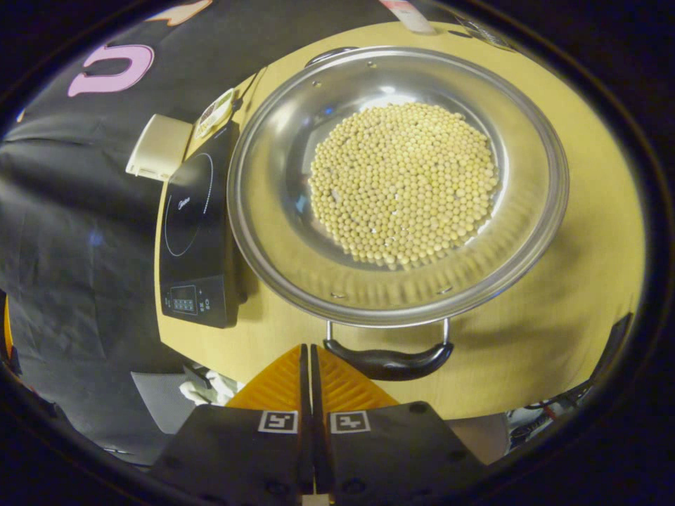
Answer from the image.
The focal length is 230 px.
The front-to-back separation from pixel (x=293, y=407) back to pixel (x=368, y=187) is 13.3cm.
The distance from the camera to the steel pot at (x=270, y=211) is 22.3cm.
The black induction cooktop at (x=195, y=232) sits 29.3cm from the camera.
Pixel (x=257, y=209) appears at a camera distance of 21.4cm.
